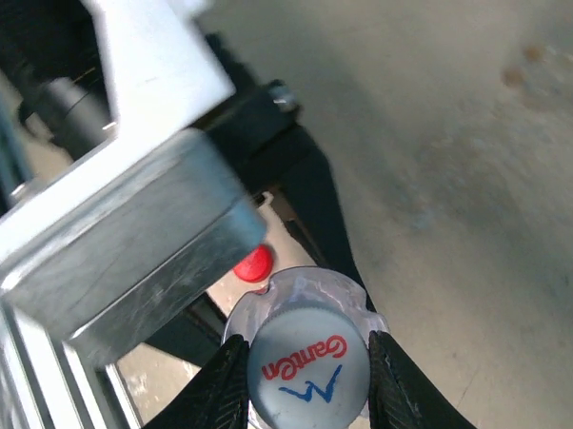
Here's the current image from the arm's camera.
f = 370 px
1. Is `depth(the small round red plastic cap at (254, 268)) - depth(the white cap at (307, 363))` positive or negative?
positive
2. If this photo were converted to a disparity image with closer points shown lighter, which would be darker, the white cap at (307, 363) or the small round red plastic cap at (254, 268)?
the small round red plastic cap
